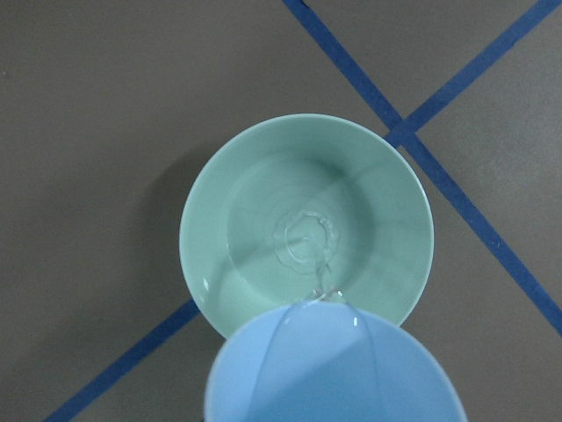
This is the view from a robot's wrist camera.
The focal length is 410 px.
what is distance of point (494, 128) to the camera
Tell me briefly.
0.236m, roughly.
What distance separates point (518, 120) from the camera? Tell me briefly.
Approximately 0.236m.
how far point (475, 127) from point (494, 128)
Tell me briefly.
Just about 0.011m.
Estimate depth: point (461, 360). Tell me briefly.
Somewhere near 0.239m.
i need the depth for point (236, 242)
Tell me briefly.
About 0.224m.
